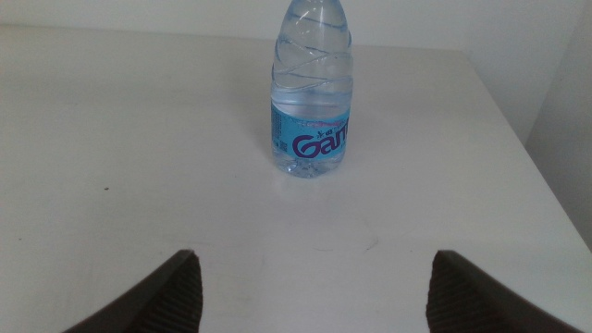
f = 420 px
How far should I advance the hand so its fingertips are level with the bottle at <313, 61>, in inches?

8.0 in

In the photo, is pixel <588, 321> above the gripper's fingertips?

no

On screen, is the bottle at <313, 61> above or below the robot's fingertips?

above

